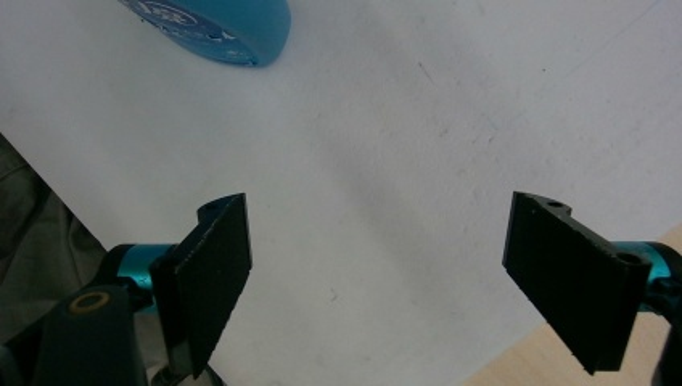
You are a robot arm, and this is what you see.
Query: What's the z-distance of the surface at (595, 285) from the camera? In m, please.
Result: 0.069 metres
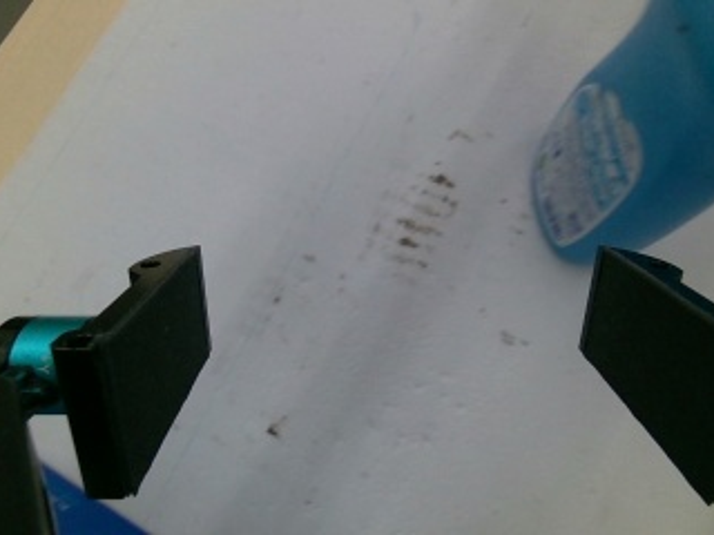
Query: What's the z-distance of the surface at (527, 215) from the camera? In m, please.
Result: 0.295 metres
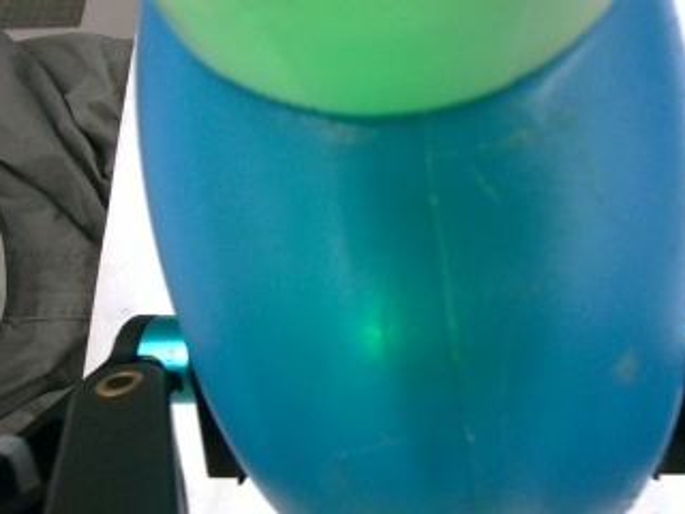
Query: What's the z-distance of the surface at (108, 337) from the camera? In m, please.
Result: 0.216 metres
